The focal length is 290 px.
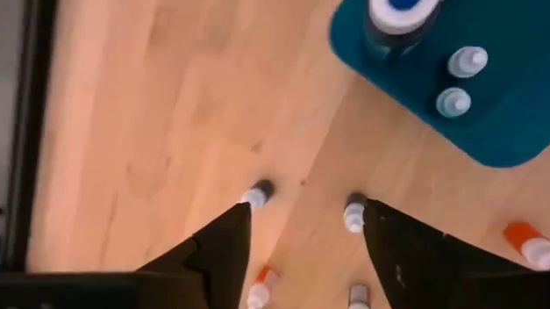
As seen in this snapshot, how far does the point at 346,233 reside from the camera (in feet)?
0.856

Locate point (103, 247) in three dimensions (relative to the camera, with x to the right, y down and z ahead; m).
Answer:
(-0.220, 0.119, 0.364)

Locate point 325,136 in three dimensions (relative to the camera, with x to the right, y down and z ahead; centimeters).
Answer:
(4.4, -1.5, 24.5)

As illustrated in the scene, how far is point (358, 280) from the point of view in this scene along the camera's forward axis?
272 mm

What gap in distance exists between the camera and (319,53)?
0.235m

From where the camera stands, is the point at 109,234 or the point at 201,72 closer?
the point at 201,72

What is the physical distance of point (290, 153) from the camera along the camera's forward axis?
261 mm

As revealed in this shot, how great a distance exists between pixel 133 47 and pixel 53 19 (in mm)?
103

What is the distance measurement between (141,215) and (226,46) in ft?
0.710

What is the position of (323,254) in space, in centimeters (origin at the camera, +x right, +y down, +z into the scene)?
(4.7, 9.7, 27.4)

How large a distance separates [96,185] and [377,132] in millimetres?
326

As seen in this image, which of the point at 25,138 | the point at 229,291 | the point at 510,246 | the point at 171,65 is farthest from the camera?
the point at 25,138

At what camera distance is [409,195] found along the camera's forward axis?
235mm

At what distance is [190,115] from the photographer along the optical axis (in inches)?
11.18

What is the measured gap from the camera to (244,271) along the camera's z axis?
0.093m

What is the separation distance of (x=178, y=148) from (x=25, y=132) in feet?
0.675

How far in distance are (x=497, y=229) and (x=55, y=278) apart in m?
0.284

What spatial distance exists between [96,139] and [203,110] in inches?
5.74

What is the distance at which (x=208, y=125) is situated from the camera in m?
0.281

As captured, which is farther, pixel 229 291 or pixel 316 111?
pixel 316 111

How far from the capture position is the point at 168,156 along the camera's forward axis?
0.303 metres

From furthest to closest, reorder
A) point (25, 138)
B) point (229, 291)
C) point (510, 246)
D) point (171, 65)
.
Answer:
point (25, 138)
point (171, 65)
point (510, 246)
point (229, 291)

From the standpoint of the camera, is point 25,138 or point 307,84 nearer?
point 307,84
